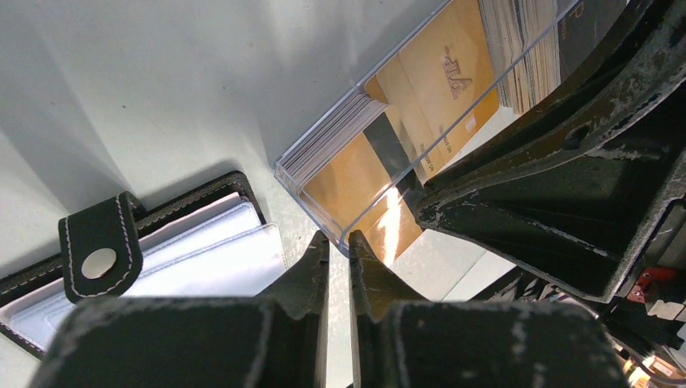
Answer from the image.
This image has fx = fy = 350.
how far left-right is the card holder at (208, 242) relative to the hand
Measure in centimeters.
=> 5.9 centimeters left
